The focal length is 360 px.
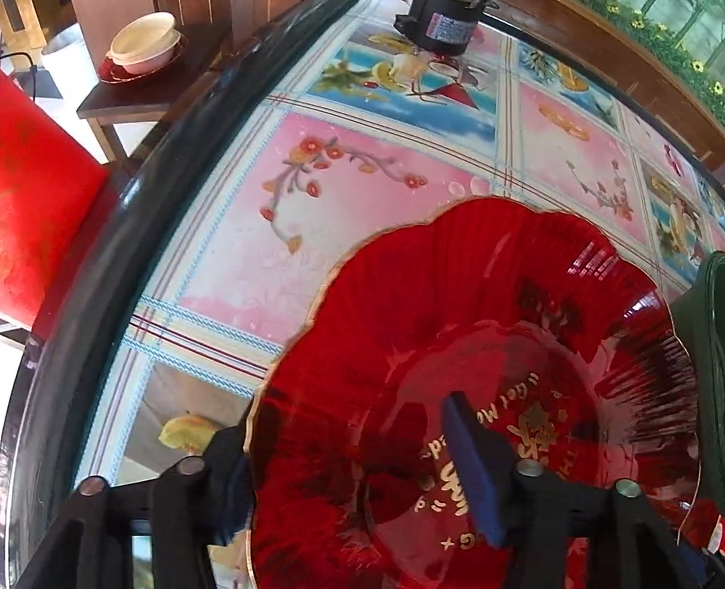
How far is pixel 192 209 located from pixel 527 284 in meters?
0.152

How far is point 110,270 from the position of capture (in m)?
0.130

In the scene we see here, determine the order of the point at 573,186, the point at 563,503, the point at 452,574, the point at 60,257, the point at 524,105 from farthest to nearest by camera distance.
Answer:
the point at 60,257, the point at 524,105, the point at 573,186, the point at 452,574, the point at 563,503

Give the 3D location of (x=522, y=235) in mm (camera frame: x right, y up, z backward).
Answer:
(60, 23, -123)

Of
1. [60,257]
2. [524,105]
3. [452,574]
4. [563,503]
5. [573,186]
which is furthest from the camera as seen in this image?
[60,257]

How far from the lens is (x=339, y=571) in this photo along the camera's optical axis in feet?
0.339

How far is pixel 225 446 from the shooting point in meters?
0.083

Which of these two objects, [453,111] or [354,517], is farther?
[453,111]

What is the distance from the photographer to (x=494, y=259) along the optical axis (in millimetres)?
126

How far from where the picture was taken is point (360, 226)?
0.162 meters

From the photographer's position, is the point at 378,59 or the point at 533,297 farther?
the point at 378,59

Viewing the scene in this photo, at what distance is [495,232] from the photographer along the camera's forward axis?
121 millimetres

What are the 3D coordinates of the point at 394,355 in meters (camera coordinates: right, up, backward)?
(0.012, -0.022, -0.129)

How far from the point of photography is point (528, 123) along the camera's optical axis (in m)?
0.222

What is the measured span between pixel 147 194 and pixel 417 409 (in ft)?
0.518

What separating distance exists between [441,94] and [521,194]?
0.090 meters

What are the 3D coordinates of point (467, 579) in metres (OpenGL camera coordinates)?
(0.046, -0.120, -0.111)

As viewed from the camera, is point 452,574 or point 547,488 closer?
point 547,488

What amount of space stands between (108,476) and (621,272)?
0.750 ft

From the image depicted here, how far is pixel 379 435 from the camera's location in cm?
12.9

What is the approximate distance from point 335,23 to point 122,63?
55.9 centimetres

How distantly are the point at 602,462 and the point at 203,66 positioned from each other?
0.869 metres

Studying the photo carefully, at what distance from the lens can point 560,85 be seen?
0.263 metres
